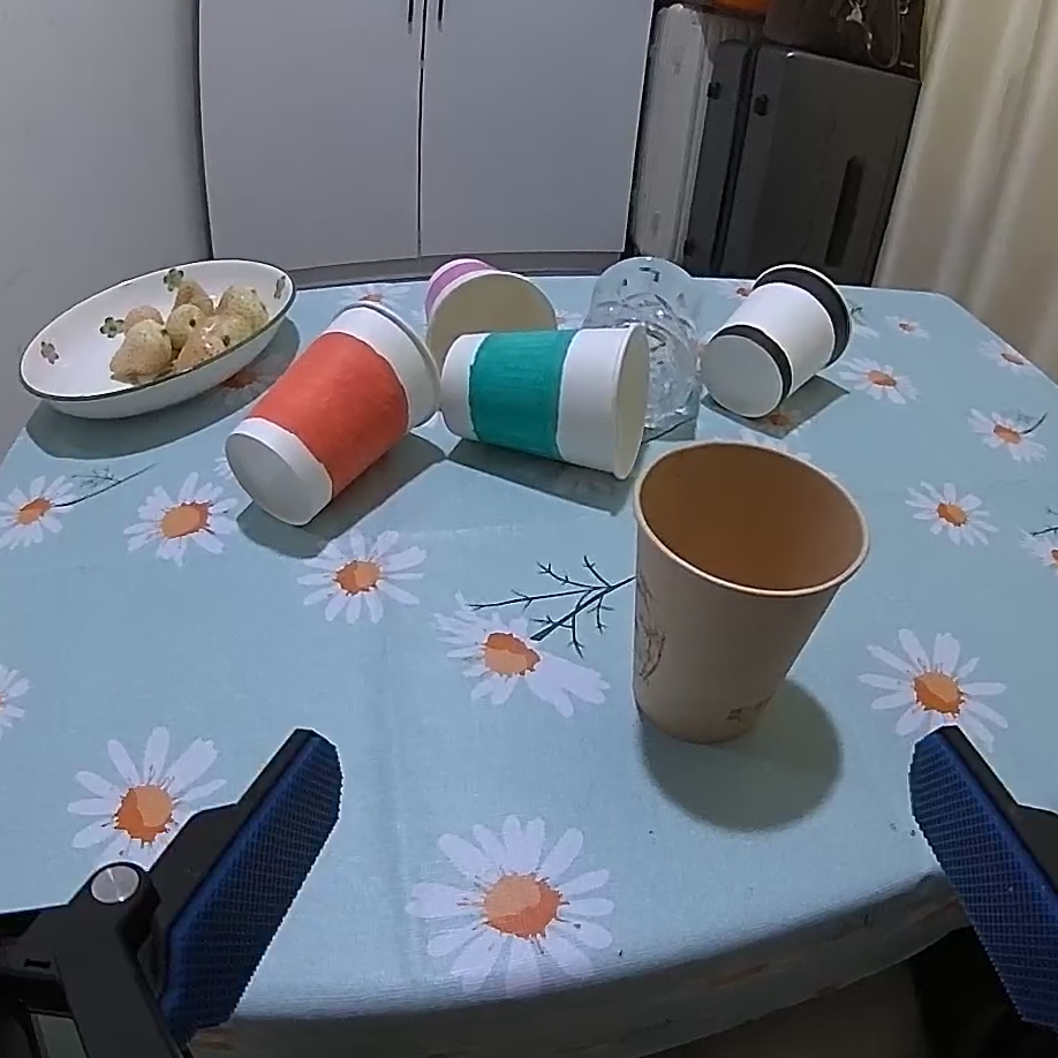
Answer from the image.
If the robot grabbed at the view's centre and missed the black-banded white cup @ (788, 327), which way should the next attempt move, right or left?
right
Drawing a vertical divider line midway between the teal-banded cup @ (558, 394) and the black-banded white cup @ (788, 327), which side of it is the black-banded white cup @ (788, 327) on, right or left?
right
Hauling the tan paper cup @ (750, 541) over to the teal-banded cup @ (558, 394), which side of the tan paper cup @ (750, 541) is the trailing side, left or right?
right
If the two vertical halves of the frame changed places, would the tan paper cup @ (750, 541) be found to the left of the centre line?
yes
If the items were listed from top to bottom as they appear in the image, would the black-banded white cup @ (788, 327) come before the tan paper cup @ (750, 541)?
yes
Sliding a ruler held flat across the picture from its top edge downward, which of the black-banded white cup @ (788, 327) or the tan paper cup @ (750, 541) does the ruler reach first?
the black-banded white cup
